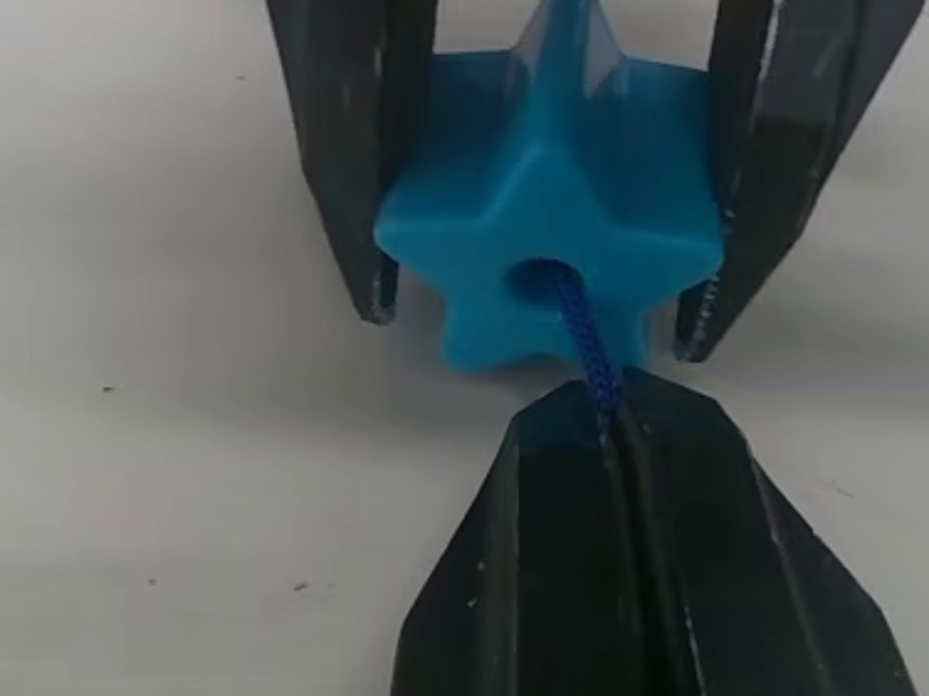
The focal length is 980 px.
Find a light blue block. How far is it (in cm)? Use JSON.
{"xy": [557, 196], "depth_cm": 8.4}
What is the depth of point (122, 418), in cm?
9.8
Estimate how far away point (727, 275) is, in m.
0.093
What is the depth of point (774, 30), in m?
0.083
